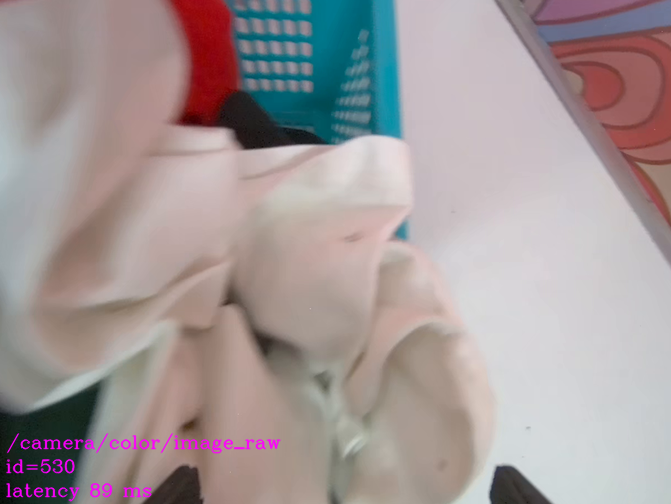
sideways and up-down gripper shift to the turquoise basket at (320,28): Left by 1.2cm, up by 11.2cm
